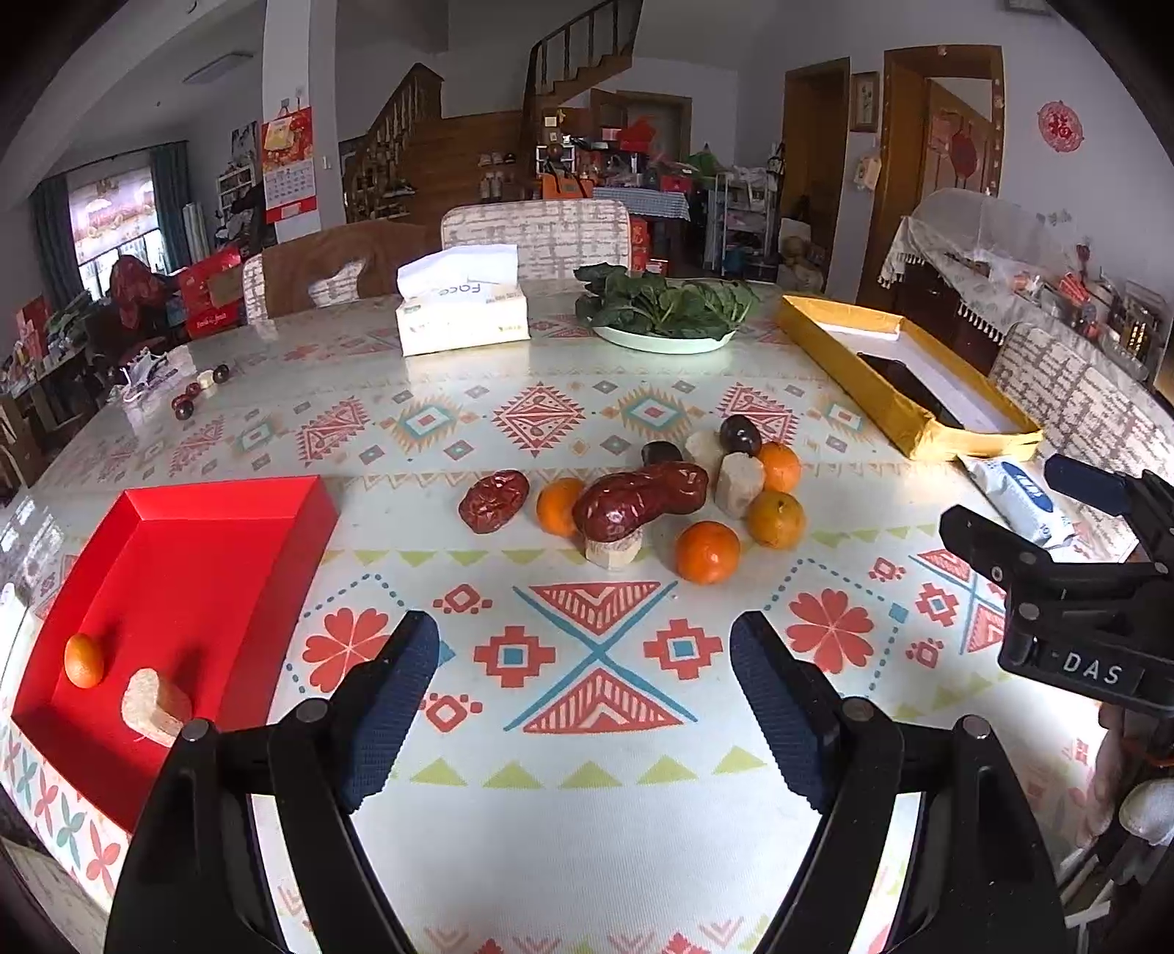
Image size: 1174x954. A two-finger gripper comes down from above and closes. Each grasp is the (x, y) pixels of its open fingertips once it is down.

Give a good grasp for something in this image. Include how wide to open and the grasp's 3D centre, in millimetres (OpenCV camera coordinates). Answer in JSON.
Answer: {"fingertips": [[437, 551], [557, 483]], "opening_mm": 86, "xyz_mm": [-49, 12, 257]}

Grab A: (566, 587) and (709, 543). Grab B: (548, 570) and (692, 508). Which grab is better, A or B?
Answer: B

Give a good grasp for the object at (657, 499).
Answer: [[574, 495], [674, 569]]

